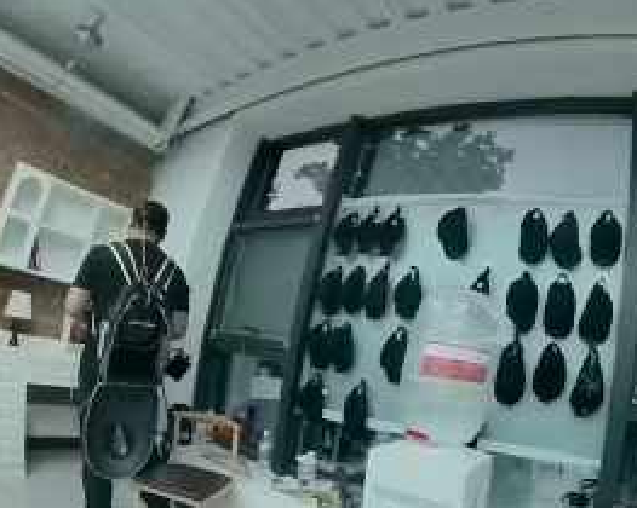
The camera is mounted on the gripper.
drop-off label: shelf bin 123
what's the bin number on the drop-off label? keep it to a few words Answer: bin 123
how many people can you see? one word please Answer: one
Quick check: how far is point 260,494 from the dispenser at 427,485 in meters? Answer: 1.17
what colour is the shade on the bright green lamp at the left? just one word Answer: white
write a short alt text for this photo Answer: a person wearing a backpack stands with their back to the camera in a room with rows of dark pouches hanging by a window.
